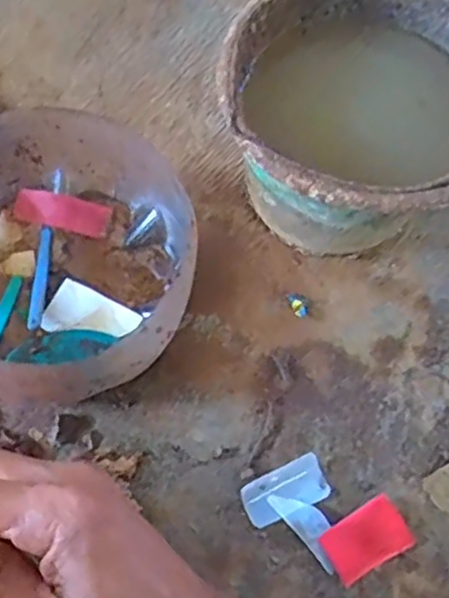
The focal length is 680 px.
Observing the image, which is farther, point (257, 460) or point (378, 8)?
point (378, 8)

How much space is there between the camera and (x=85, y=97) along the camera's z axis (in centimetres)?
76.3

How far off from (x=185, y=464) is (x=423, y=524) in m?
0.207

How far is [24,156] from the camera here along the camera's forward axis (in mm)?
638

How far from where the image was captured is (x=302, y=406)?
62.6 centimetres

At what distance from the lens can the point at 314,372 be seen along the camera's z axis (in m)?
0.641

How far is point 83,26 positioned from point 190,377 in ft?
1.482

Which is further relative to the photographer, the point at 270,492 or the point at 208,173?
the point at 208,173

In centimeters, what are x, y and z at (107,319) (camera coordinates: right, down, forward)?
(-10.7, 1.9, 61.2)

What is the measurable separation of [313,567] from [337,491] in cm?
6.8

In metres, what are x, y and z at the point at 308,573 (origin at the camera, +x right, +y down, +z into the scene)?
(0.069, 0.227, 0.564)

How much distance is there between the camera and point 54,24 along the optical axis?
0.797 m

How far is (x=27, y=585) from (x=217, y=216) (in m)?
0.486

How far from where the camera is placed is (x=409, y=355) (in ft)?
2.162

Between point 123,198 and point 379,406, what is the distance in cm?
31.2

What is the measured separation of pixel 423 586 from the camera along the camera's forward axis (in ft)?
1.871

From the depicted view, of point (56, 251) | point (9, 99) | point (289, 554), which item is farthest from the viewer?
point (9, 99)

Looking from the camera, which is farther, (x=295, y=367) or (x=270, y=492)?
(x=295, y=367)

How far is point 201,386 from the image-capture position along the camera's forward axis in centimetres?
62.0

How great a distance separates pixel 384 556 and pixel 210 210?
0.363 metres

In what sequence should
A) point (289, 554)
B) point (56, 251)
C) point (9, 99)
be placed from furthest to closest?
point (9, 99) → point (56, 251) → point (289, 554)

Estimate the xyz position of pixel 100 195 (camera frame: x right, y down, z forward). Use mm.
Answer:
(-124, -103, 677)

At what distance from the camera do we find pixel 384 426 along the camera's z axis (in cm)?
62.6
